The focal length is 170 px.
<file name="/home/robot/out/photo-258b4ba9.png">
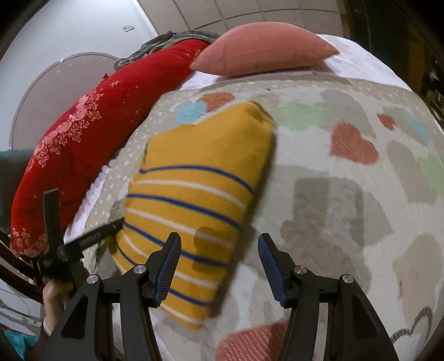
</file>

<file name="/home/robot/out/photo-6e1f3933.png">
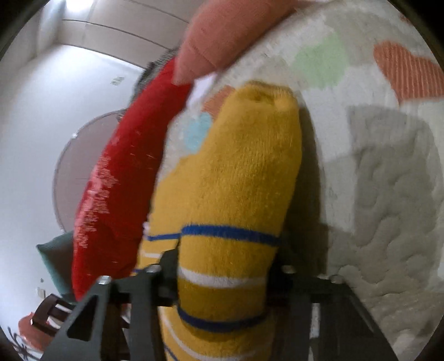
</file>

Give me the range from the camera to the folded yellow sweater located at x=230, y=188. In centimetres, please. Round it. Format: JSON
{"value_cm": 8}
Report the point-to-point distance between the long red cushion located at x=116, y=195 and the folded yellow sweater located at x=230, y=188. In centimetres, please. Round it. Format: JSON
{"value_cm": 43}
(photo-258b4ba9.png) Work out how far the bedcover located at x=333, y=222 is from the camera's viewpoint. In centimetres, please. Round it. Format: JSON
{"value_cm": 16}
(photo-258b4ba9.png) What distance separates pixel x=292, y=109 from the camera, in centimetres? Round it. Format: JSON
{"value_cm": 28}
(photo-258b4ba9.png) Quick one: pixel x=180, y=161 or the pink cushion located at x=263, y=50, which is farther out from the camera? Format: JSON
{"value": "pink cushion located at x=263, y=50"}
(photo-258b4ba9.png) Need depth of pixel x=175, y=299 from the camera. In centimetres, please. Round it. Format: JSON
{"value_cm": 13}
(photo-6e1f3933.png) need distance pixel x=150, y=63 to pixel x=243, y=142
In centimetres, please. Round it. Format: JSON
{"value_cm": 114}
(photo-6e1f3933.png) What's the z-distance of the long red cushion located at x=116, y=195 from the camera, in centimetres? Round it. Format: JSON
{"value_cm": 40}
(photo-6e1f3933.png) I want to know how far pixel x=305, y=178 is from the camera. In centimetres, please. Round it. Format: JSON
{"value_cm": 11}
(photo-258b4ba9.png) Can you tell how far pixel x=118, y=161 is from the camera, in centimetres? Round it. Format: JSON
{"value_cm": 40}
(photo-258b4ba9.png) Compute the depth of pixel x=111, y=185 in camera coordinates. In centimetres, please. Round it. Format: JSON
{"value_cm": 35}
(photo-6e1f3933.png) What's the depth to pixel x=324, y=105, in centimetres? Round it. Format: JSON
{"value_cm": 11}
